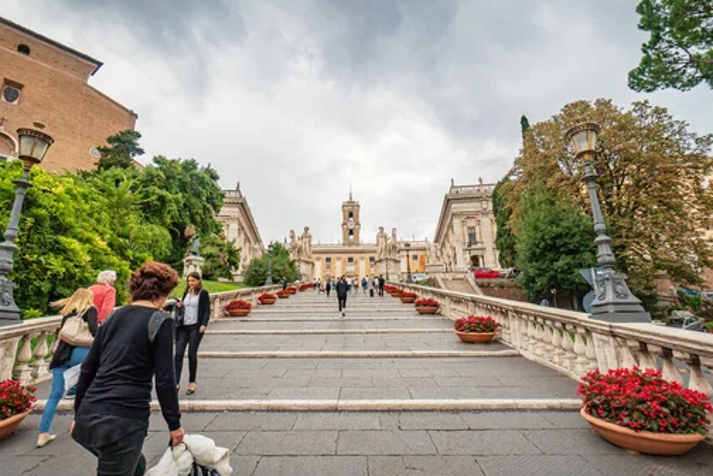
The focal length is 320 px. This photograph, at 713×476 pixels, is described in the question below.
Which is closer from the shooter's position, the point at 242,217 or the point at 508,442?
the point at 508,442

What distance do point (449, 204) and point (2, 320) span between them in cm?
5863

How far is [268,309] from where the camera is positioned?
15.3 meters

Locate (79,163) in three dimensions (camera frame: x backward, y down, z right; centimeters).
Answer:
(-2506, -584, -2191)

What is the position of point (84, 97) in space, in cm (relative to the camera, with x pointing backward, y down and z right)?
(-2665, -1175, -2283)

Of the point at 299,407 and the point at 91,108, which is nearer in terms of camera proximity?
the point at 299,407

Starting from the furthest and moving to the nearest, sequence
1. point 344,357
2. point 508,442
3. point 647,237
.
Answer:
1. point 647,237
2. point 344,357
3. point 508,442

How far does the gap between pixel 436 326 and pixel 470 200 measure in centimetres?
4956

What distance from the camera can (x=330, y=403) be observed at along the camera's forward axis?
4072 mm

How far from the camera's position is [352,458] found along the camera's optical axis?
2.90 metres

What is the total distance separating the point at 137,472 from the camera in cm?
201

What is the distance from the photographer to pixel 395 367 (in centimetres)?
580

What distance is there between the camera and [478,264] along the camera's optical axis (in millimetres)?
50588

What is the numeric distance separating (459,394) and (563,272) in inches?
784

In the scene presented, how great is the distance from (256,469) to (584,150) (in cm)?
700

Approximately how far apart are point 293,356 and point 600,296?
225 inches

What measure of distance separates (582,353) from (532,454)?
2.83 meters

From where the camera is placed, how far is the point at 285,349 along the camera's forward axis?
7.47 metres

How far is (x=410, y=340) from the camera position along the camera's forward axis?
323 inches

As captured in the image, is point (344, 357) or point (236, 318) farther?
point (236, 318)

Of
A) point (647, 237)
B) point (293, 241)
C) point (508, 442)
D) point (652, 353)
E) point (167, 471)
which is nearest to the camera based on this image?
point (167, 471)

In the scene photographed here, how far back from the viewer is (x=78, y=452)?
119 inches

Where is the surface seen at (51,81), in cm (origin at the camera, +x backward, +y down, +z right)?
(-2525, -1236, -2420)
